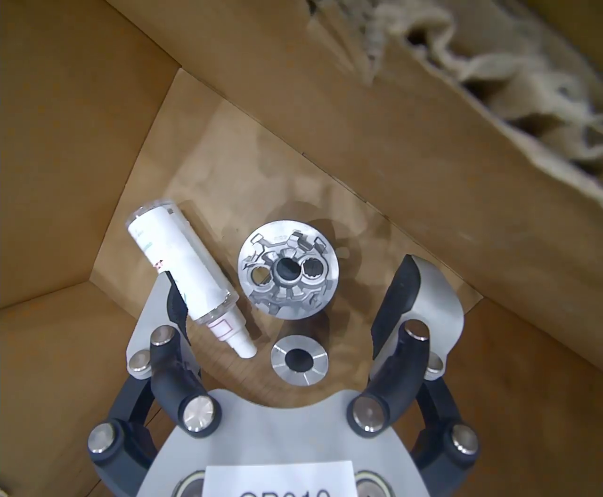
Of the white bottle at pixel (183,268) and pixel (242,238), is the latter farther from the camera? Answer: Yep
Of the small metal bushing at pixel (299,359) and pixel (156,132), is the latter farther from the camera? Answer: Yep
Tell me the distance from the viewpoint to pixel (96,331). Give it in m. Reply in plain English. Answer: Measured from the camera, pixel (96,331) is 0.185 m away.
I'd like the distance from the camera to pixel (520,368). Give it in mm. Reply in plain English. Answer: From the viewpoint of this photo, pixel (520,368) is 111 mm away.
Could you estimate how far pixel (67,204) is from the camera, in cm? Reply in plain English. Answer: The camera sees pixel (67,204) at a depth of 15.1 cm.
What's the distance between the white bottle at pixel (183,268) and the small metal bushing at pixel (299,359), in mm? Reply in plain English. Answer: A straight line from the white bottle at pixel (183,268) to the small metal bushing at pixel (299,359) would be 99 mm long.
